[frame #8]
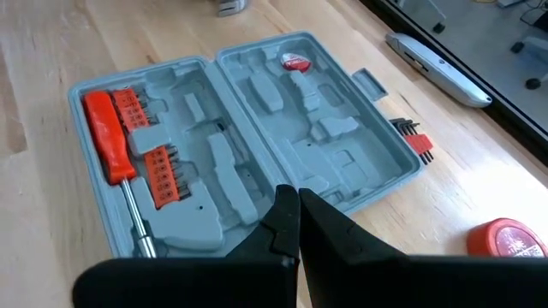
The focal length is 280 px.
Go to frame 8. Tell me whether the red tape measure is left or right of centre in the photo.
Right

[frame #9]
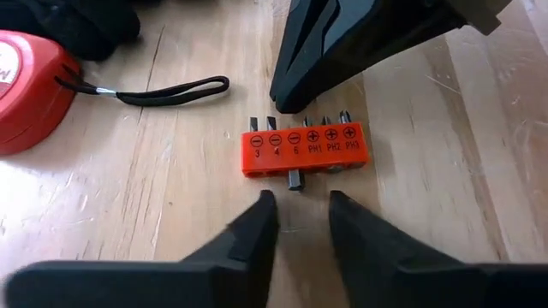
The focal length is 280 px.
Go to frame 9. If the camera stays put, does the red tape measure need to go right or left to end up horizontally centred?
Right

